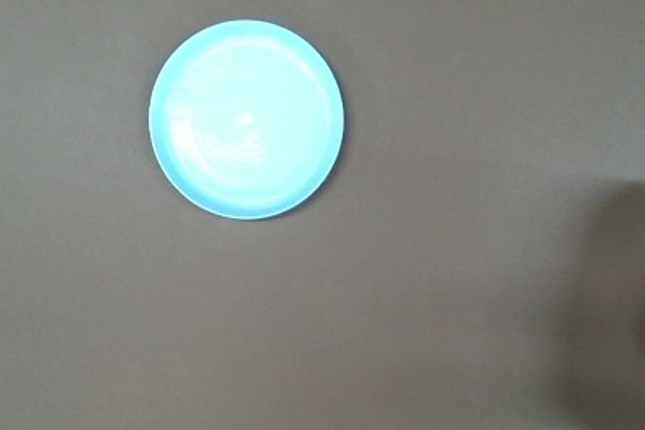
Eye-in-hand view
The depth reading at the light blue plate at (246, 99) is 0.600 m.
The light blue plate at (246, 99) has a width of 0.184 m.
